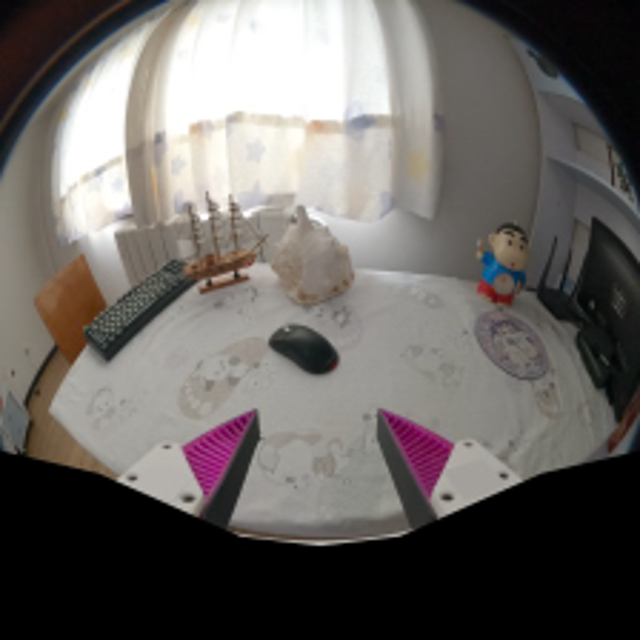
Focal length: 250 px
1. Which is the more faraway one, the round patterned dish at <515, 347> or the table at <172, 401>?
The round patterned dish
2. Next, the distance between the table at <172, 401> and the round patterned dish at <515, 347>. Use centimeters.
About 68.1 centimeters
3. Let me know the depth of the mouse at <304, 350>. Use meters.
About 0.401 meters
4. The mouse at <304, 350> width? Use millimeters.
About 66 millimeters
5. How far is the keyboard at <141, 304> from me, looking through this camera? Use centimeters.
About 46.2 centimeters
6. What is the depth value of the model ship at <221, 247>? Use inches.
About 21.4 inches
